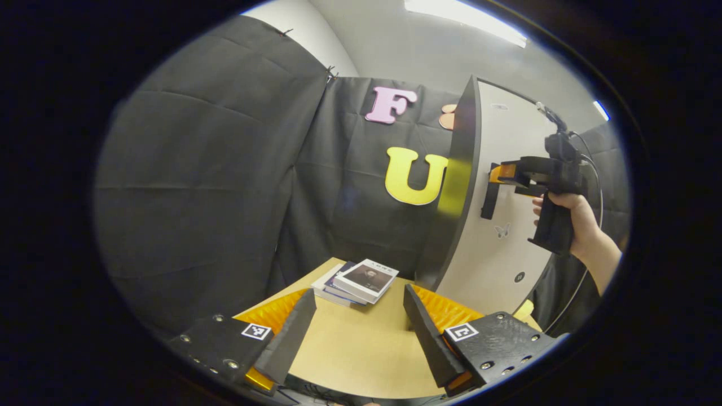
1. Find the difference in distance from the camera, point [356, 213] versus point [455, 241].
That's about 662 millimetres.
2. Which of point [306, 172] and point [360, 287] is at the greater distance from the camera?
Point [306, 172] is further away.
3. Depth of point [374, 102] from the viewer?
Somewhere near 1135 millimetres.
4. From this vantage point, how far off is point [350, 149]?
1124 millimetres or so.
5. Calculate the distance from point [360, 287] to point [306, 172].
roughly 855 millimetres
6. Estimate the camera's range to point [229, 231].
Maybe 730 millimetres.
